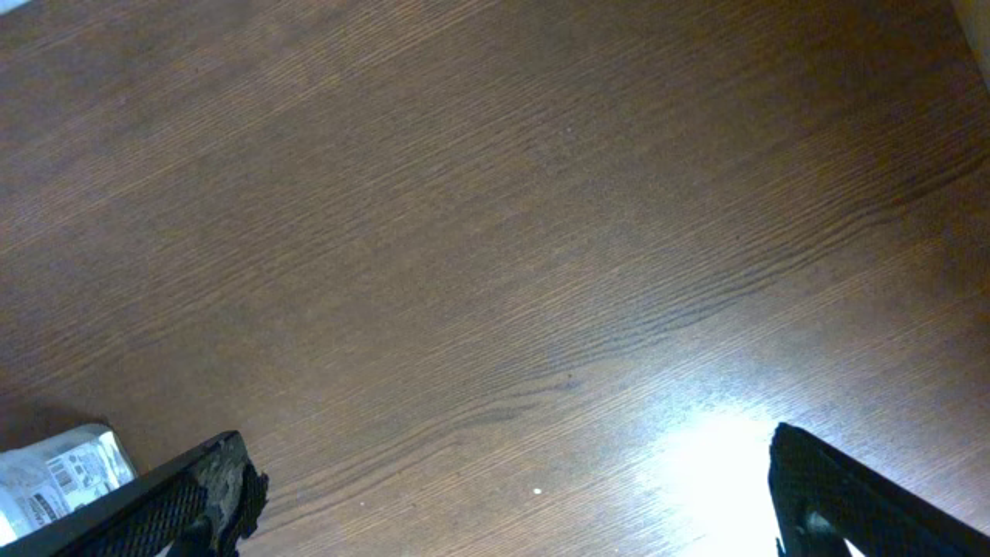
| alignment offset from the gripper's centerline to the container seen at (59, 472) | Left: 26.0 cm and down: 16.0 cm. |
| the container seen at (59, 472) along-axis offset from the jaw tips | 14.9 cm. |
